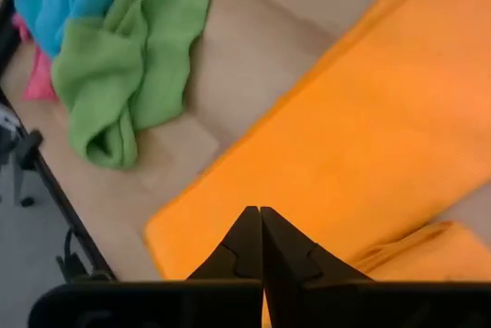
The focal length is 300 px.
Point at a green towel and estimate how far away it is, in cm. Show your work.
Location: (120, 65)
Edges: (55, 58), (182, 90)
Span in the image = √((182 - 55)² + (90 - 58)²) = 131 px
Physical span ≈ 14.9 cm
Distance from the camera = focal length × physical span / span in the image = 300 × 14.9 / 131 = 34.1 cm
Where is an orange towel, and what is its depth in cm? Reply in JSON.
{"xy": [399, 125], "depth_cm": 22.9}
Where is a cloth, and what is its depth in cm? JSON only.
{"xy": [45, 14], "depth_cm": 39.0}
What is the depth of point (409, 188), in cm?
22.1
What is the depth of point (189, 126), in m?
0.32
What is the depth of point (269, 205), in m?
0.27
